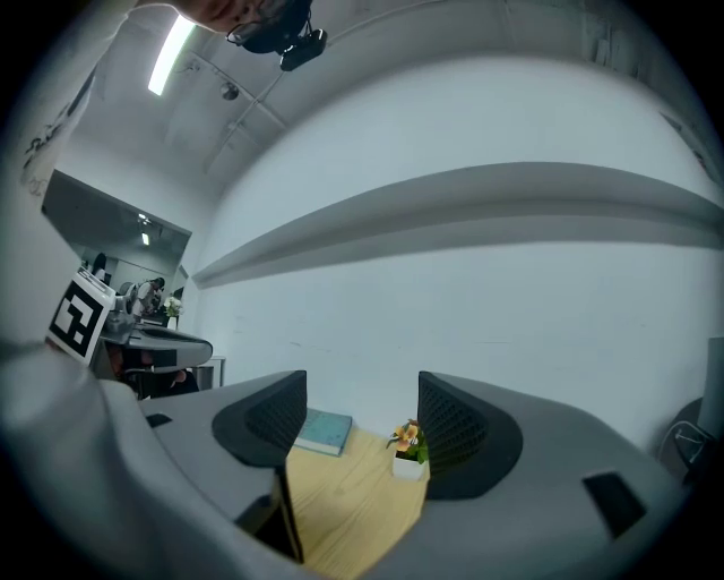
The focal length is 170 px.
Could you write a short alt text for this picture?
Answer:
A fisheye view between two gray gripper jaws, looking toward a white wall with a tabletop below.
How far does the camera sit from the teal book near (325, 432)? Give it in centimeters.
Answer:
38.5 centimeters.
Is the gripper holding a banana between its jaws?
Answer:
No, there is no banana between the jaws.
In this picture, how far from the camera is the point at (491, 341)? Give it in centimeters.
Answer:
37.8 centimeters.
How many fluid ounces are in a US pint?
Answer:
16 fluid ounces
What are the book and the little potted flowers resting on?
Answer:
They are resting on a light wooden surface.
